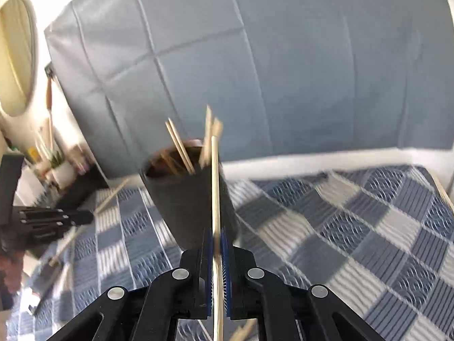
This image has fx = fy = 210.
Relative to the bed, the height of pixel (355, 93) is 15 centimetres.
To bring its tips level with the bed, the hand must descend 17 centimetres.
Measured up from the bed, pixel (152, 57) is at 31 centimetres.
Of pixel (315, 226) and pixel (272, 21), pixel (315, 226) is lower.
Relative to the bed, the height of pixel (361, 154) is 0 centimetres.
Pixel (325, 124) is 8 centimetres above the bed.
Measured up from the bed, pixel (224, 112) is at 14 centimetres.
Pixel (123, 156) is 7 centimetres above the bed.
